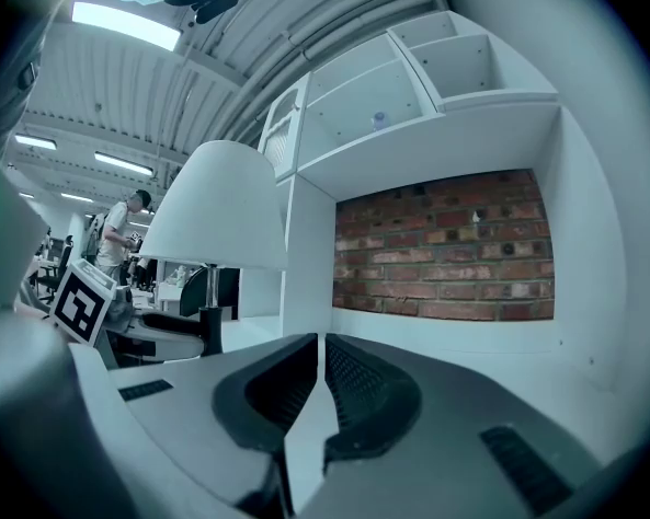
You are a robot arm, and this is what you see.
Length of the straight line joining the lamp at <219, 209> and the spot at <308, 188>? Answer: 40.4 cm
